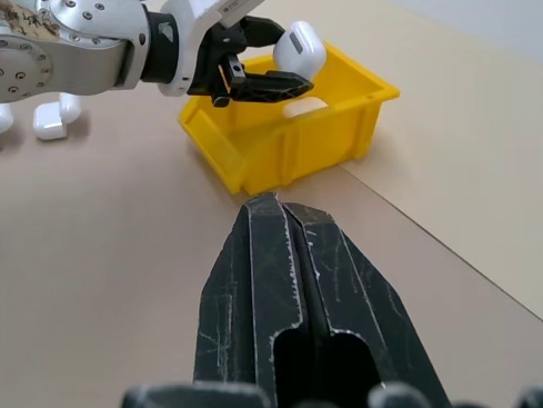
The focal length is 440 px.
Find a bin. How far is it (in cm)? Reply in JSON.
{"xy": [282, 133], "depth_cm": 34.0}
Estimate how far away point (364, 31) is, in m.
0.685
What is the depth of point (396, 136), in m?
0.466
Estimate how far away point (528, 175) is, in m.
0.426
